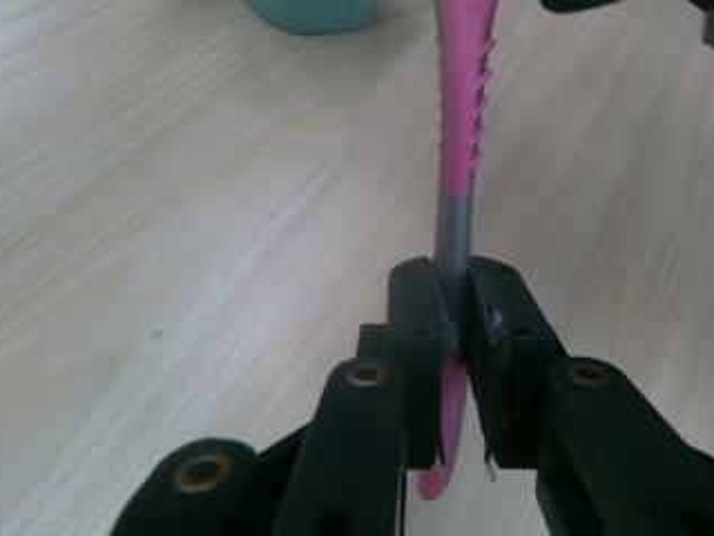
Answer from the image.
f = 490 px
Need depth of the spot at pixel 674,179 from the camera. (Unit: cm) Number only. 26.3
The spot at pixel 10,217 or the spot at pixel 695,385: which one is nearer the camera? spot at pixel 10,217
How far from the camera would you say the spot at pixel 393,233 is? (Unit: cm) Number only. 21.0
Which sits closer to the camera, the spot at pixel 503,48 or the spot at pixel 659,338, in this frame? spot at pixel 659,338
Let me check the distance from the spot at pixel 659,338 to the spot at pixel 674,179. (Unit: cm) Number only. 10.5
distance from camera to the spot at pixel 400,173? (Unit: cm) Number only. 22.5
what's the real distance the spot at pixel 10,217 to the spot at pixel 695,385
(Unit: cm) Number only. 28.8
